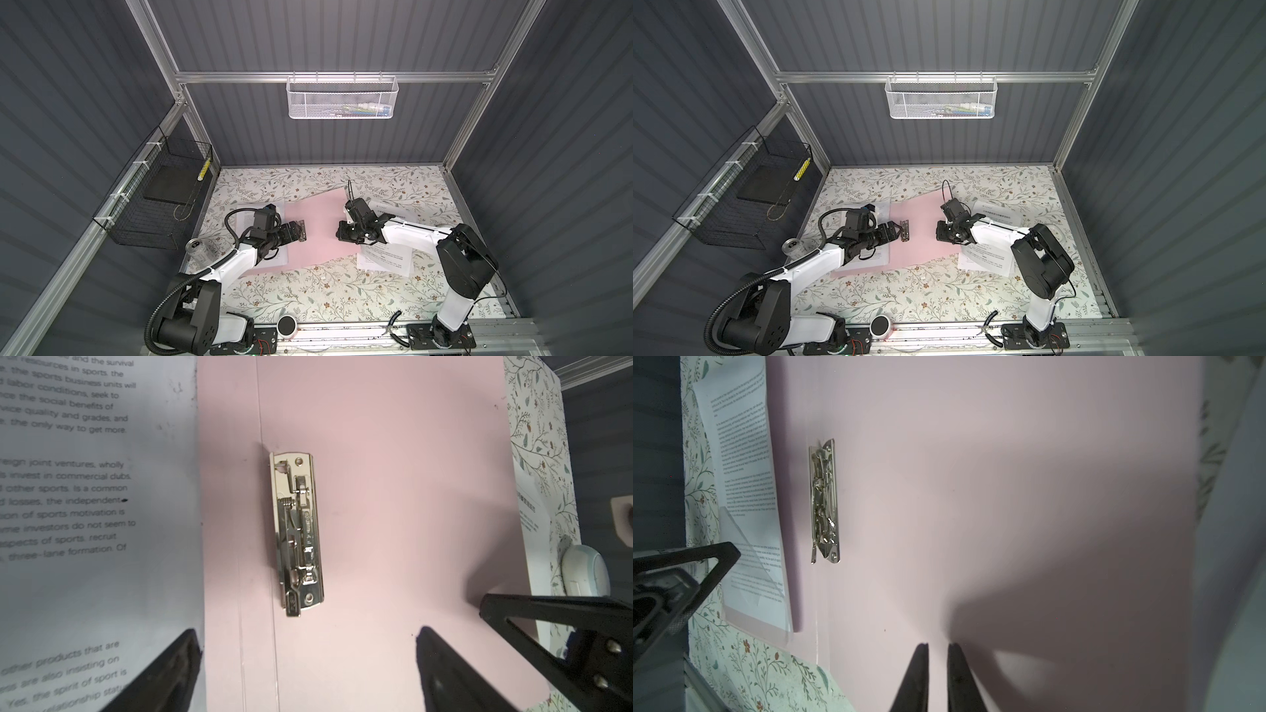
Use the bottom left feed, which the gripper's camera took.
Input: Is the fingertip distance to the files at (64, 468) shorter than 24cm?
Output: yep
